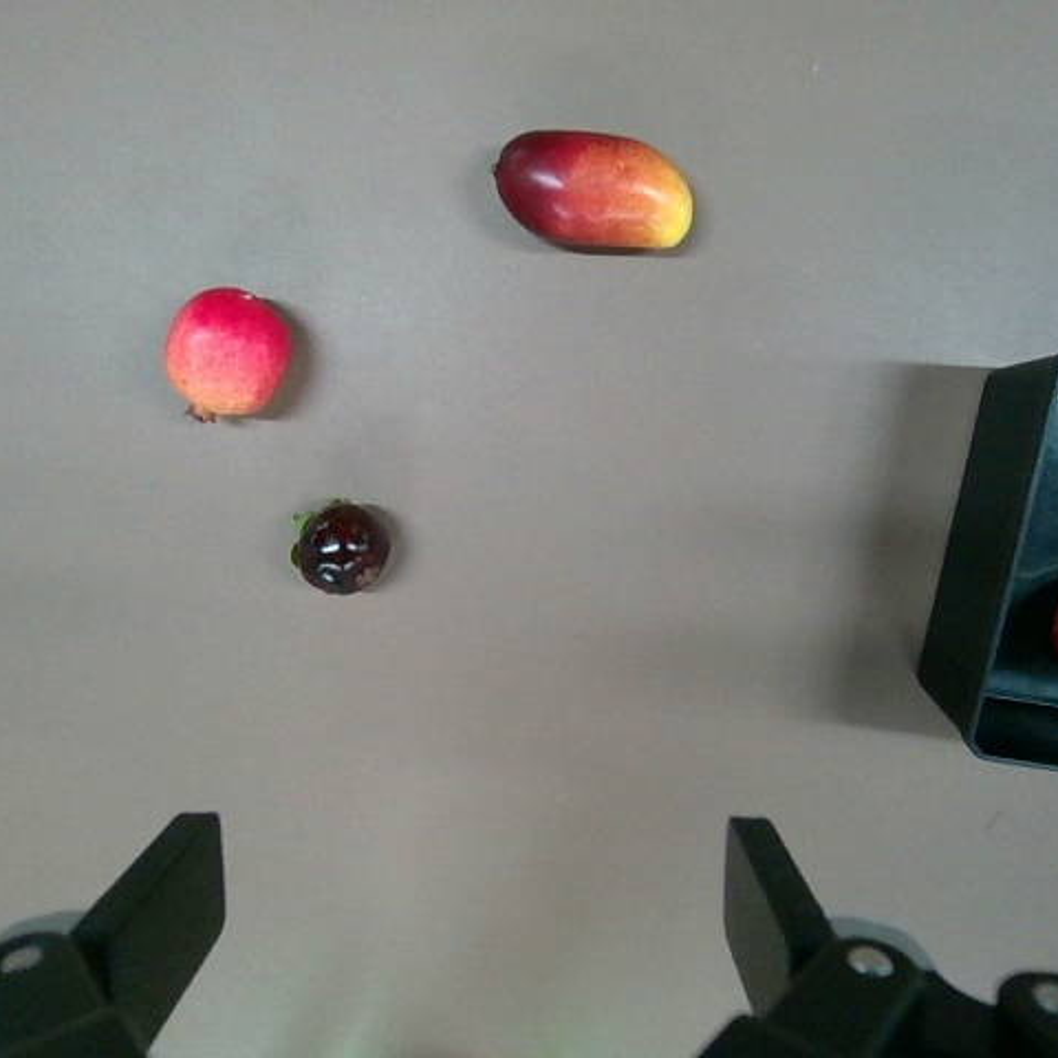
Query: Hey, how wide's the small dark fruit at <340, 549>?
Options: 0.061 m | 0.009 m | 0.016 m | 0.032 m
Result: 0.061 m
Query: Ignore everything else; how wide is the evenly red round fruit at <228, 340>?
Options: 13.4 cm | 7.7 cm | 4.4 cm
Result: 7.7 cm
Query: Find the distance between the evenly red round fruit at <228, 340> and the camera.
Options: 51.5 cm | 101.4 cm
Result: 51.5 cm
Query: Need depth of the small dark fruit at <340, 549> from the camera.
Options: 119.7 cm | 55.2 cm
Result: 55.2 cm
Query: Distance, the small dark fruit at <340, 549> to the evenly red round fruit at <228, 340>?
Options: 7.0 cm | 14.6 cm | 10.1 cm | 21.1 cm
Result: 14.6 cm
